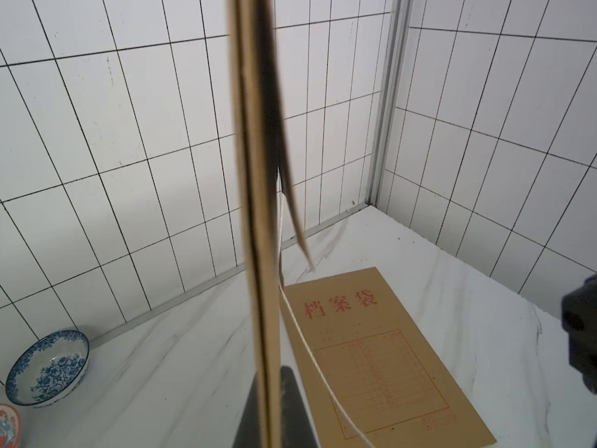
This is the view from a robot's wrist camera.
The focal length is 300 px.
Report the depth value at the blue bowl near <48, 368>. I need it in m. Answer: 0.476
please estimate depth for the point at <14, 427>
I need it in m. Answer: 0.396
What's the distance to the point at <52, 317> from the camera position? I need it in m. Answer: 0.498
